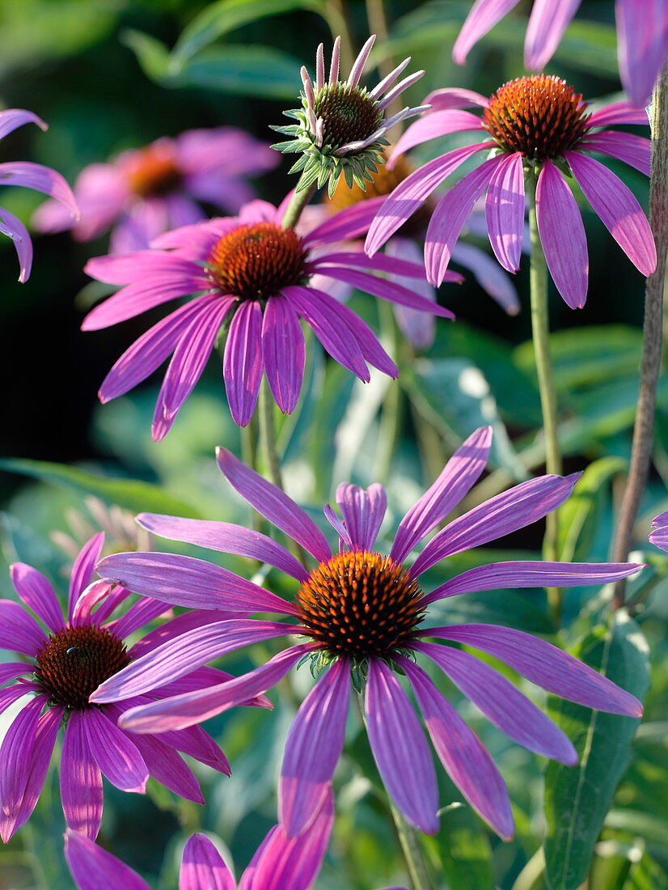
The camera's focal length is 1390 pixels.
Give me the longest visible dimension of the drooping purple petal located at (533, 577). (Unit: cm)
5
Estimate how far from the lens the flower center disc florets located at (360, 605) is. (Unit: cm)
30
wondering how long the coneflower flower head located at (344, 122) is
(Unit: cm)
4
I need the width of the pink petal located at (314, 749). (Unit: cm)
1
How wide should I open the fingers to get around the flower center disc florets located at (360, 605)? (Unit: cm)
3
